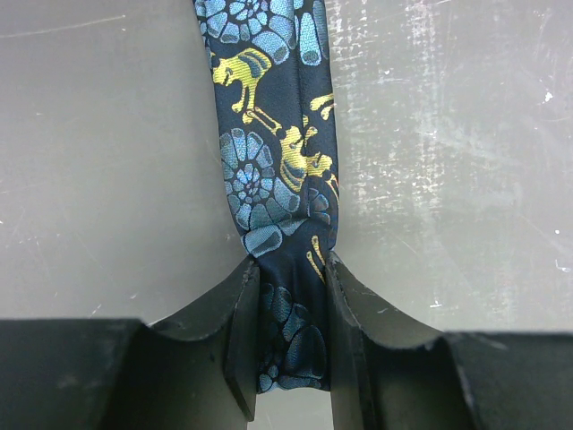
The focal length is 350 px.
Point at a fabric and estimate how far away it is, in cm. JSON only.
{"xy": [265, 45], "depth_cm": 12.5}
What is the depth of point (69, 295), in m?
0.16
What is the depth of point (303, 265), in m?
0.13
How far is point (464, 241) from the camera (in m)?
0.15
